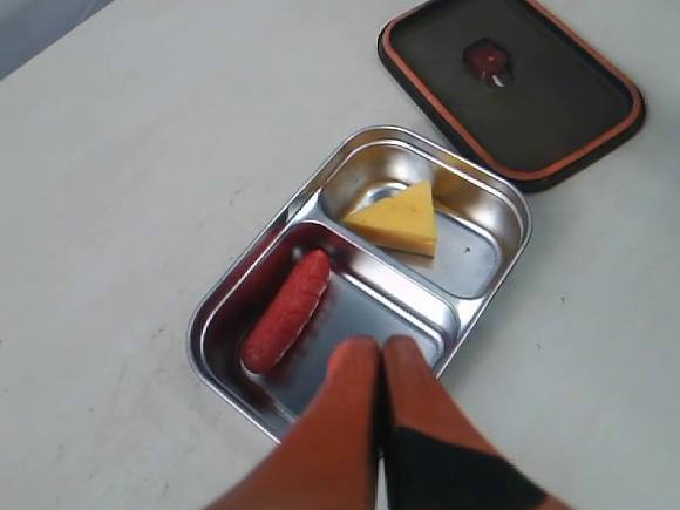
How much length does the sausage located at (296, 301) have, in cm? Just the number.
9.5
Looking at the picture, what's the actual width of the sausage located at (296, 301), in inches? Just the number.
1.1
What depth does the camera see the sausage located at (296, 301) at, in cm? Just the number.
40.2
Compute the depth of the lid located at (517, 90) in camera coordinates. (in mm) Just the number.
502
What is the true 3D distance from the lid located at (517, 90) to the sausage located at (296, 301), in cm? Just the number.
26.7
